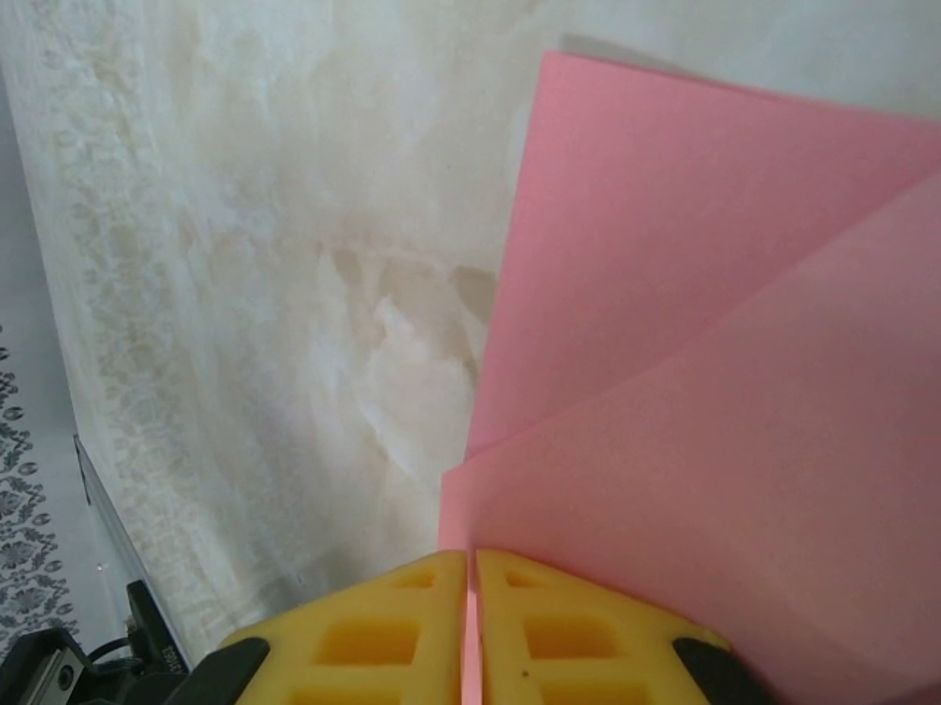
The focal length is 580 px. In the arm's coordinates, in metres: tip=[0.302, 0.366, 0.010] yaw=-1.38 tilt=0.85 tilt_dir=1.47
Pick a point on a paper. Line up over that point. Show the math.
Paper: pixel (710, 382)
Spot straight below the gripper: (488, 569)
Error right in the image ≈ 0.034 m
Error up in the image ≈ 0.040 m
Image right, in the arm's axes = (cos(yaw), sin(yaw)) = (cos(-1.38), sin(-1.38)) = (0.190, -0.982)
Image up, in the arm's axes = (-sin(yaw), cos(yaw)) = (0.982, 0.190)
Move = error right * image right + error up * image up = 0.034 * (0.190, -0.982) + 0.040 * (0.982, 0.190) = (0.046, -0.026) m
New position = tip + move = (0.302, 0.366) + (0.046, -0.026) = (0.348, 0.340) m
Distance to move = sqrt(0.046^2 + (-0.026)^2) = 0.053 m
Lined up before moving (within 0.02 m)? 0.053 >= 0.02, so no
